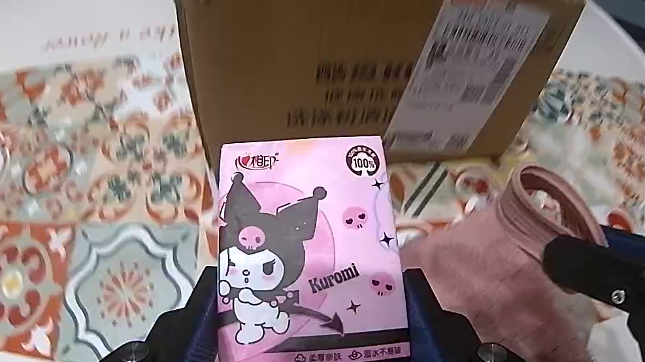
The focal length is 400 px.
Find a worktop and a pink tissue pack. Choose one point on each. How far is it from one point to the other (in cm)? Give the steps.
Worktop: pixel (10, 254), depth ≈ 22.6 cm
Pink tissue pack: pixel (311, 261), depth ≈ 10.1 cm
Offset across the image ≈ 22.0 cm
Depth offset = 22.6 - 10.1 = 12.5 cm
Total distance = √(offset across the image² + depth offset²) = √(22.0² + 12.5²) = 25.3 cm
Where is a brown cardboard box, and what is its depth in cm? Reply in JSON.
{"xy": [370, 39], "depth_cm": 19.5}
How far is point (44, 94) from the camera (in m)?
0.325
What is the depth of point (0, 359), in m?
0.181
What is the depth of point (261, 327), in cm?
9.2
